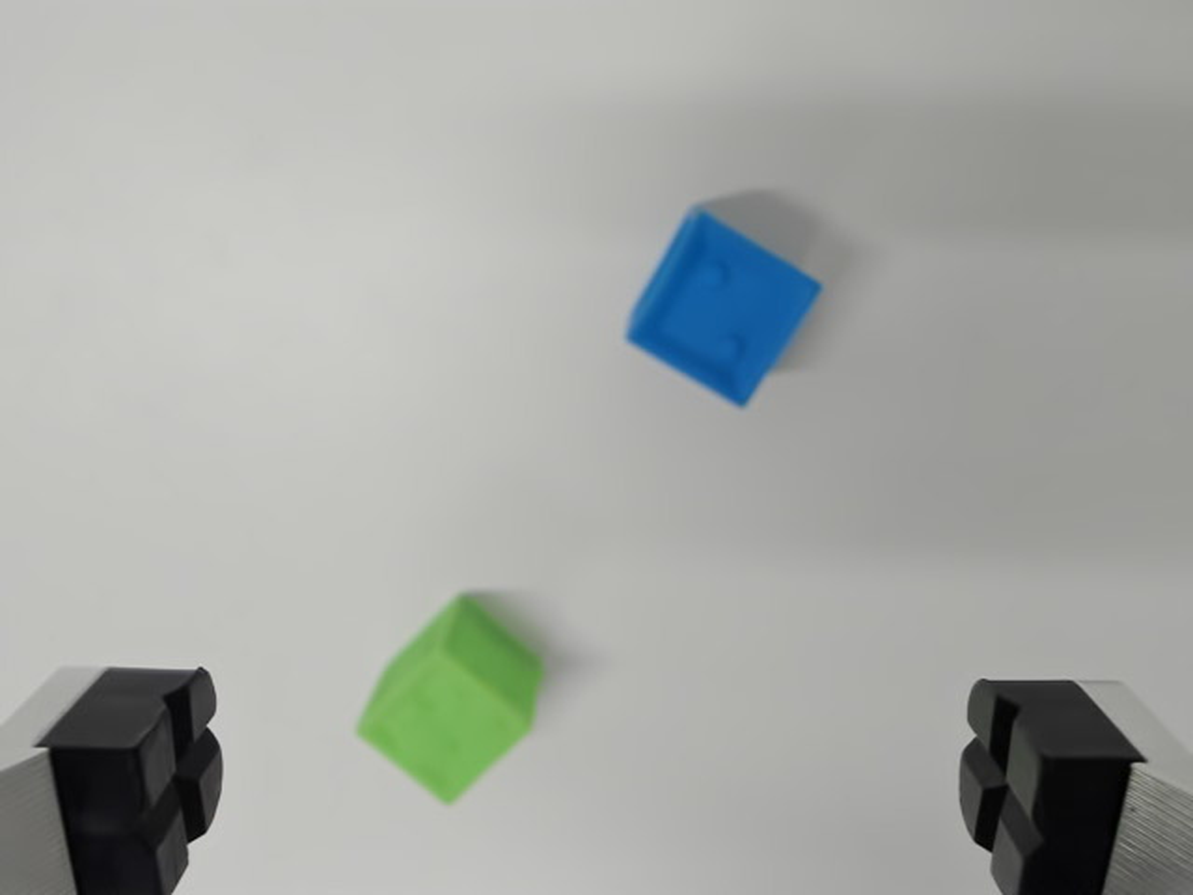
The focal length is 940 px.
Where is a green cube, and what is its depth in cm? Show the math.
Location: (452, 698)
Endpoints: (396, 764), (516, 637)
Size in the image = √((516 - 396)² + (764 - 637)²) = 175 px
True size ≈ 7.6 cm
Distance = focal length · true size / size in the image = 940 · 7.6 / 175 = 40.8 cm
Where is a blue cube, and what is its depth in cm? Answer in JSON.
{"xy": [724, 306], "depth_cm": 35.3}
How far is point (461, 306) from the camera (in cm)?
40.4
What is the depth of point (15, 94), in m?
0.384
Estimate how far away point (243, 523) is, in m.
0.434
